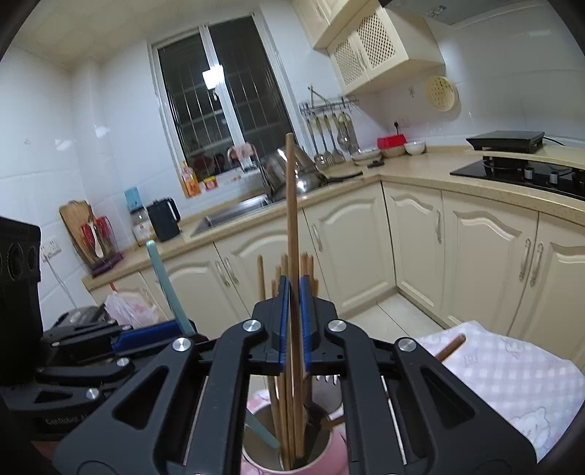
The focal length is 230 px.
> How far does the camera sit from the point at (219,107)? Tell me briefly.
Around 140.0 cm.
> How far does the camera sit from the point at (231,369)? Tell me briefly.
Around 5.6 cm.
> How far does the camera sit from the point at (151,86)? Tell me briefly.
Around 113.8 cm.
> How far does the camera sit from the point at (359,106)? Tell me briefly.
Around 151.7 cm.
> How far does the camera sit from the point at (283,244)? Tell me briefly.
Around 103.1 cm.
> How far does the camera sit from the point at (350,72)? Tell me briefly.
Around 125.8 cm.
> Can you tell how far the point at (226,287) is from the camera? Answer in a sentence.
The point at (226,287) sits about 101.4 cm away.
